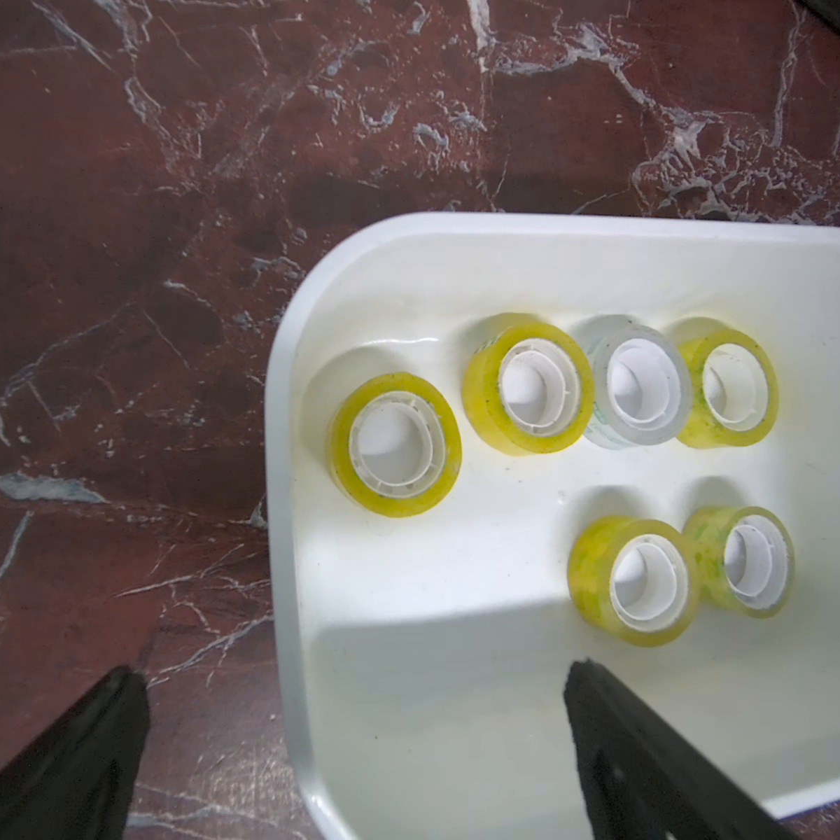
Query: Given the gripper's current pointing direction, how far ahead of the fingertips is the yellow tape roll seen at (633, 582)? (in cm) Answer in JSON.
Result: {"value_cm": 8.9}
Query: left or right of the jaws: the yellow tape roll seen at (633, 582)
Answer in JSON.
Result: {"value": "right"}
Query: How far are you from the yellow-tinted roll seen at (731, 372)? Measure from the fingertips. (in cm) Answer in JSON.
Result: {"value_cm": 21.3}
